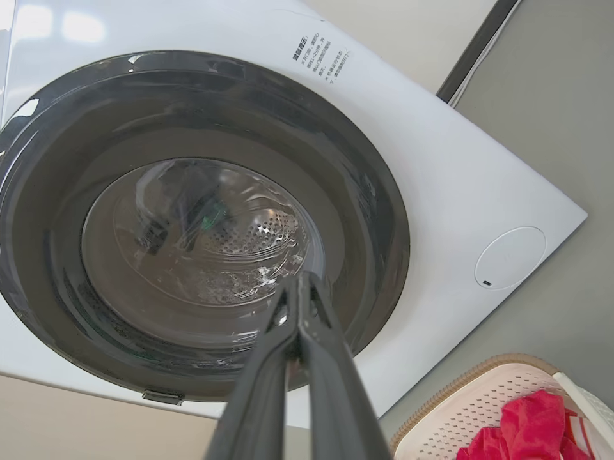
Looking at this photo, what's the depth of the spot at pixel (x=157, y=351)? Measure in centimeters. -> Approximately 45.8 cm.
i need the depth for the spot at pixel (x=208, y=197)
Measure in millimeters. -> Approximately 392 mm.
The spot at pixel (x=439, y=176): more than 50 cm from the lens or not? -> Nope.
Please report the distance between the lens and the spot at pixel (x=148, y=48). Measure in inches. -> Approximately 10.5 in.
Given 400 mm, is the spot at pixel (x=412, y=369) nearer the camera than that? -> Nope.
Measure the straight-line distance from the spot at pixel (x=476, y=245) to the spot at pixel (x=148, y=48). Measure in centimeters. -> Approximately 43.3 cm.
